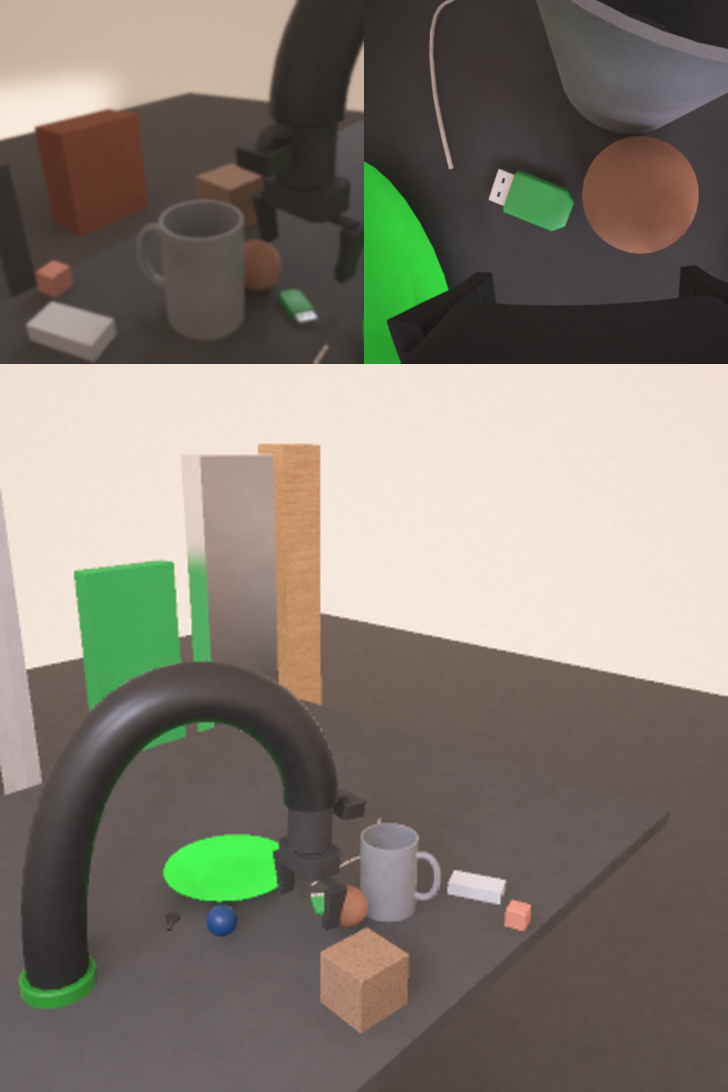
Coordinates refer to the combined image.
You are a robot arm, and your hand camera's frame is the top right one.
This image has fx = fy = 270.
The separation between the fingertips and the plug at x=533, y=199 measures 5.9 cm.
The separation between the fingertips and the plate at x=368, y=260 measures 17.5 cm.
